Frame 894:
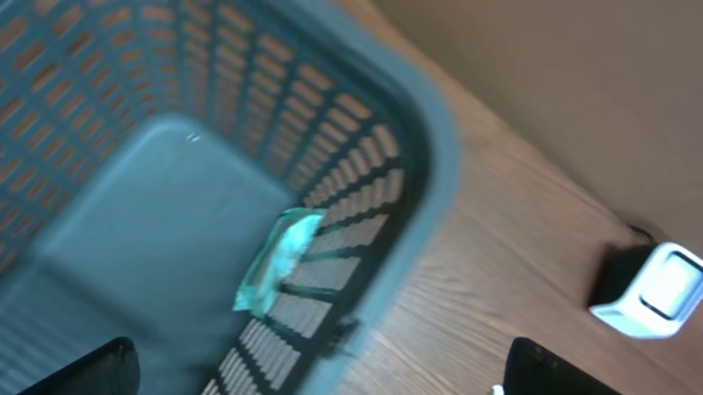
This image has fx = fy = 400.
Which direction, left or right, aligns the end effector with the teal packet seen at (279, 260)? Left
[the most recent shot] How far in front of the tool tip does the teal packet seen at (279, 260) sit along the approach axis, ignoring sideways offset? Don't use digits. Twenty-seven centimetres
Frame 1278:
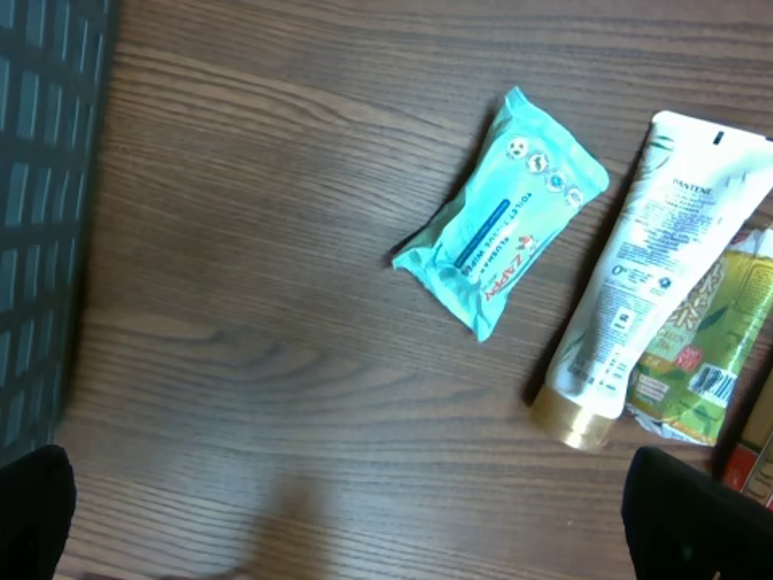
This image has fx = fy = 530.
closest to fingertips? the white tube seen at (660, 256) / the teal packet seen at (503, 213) The teal packet
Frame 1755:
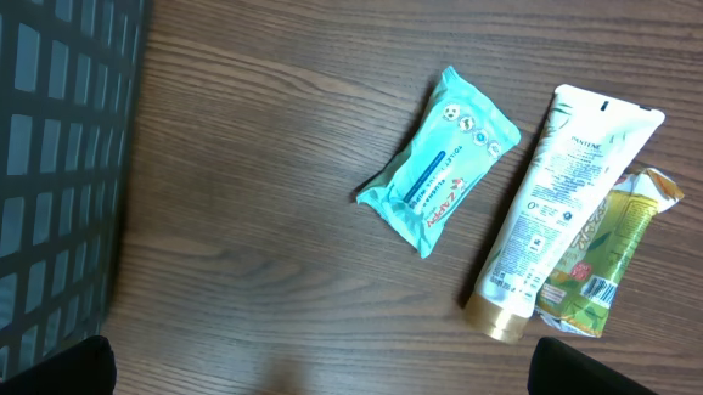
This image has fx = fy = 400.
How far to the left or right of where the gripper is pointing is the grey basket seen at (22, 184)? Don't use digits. Left: thirteen centimetres
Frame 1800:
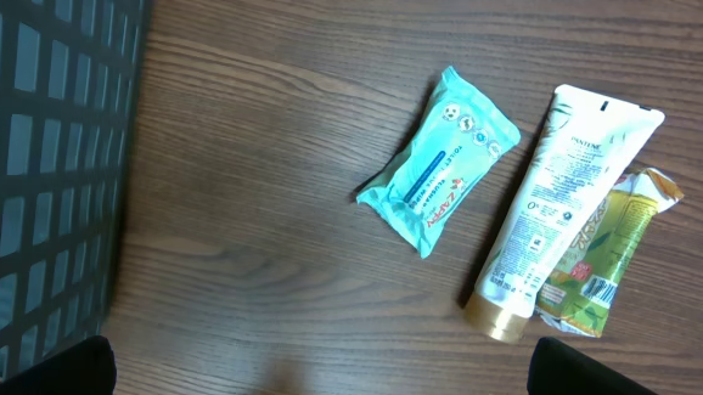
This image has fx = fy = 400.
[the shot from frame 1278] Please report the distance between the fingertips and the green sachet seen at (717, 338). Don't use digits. Thirty centimetres
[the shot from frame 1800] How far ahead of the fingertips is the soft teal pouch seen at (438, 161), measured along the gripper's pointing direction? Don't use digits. Twenty-two centimetres
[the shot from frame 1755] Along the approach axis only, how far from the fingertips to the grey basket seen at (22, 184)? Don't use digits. Ten centimetres
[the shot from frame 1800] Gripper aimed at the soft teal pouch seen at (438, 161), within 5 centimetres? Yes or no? No
